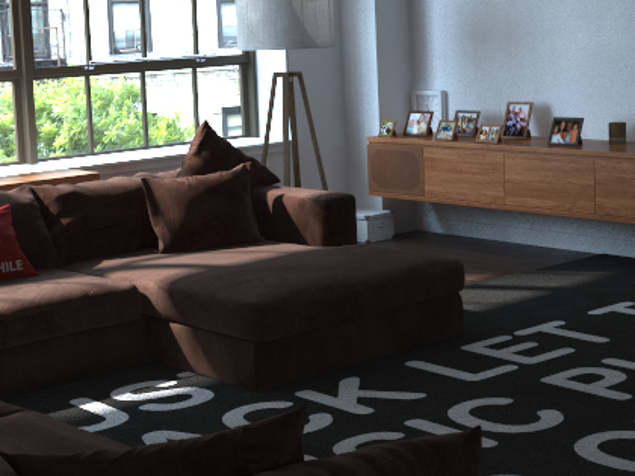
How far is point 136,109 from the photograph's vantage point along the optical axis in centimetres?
773

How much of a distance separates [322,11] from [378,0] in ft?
2.76

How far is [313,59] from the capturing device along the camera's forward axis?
8084 mm

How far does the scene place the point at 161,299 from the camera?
5303mm

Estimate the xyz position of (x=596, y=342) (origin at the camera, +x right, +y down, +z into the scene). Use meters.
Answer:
(1.13, 0.42, 5.46)

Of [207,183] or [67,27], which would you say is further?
[67,27]

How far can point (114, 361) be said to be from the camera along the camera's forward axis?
209 inches

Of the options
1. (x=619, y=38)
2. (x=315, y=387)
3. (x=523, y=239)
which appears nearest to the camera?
(x=315, y=387)

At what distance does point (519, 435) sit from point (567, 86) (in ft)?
11.3

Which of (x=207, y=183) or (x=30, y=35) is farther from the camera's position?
(x=30, y=35)

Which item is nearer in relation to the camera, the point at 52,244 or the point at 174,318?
the point at 174,318

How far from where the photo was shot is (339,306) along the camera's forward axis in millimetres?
5145

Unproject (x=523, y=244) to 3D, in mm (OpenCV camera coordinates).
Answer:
(1189, 32, 7749)

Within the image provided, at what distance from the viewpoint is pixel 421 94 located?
8148 millimetres

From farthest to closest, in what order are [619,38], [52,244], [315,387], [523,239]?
[523,239] > [619,38] > [52,244] > [315,387]

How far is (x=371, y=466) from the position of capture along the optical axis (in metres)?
2.24

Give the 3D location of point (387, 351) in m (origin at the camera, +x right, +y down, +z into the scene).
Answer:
(0.28, 0.45, 5.38)

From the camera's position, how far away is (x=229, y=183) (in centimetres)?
612

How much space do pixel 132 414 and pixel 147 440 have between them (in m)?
0.31

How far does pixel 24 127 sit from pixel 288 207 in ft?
6.01

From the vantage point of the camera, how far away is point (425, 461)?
7.48 ft

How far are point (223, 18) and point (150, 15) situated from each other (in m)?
0.53

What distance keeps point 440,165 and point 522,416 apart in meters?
3.17
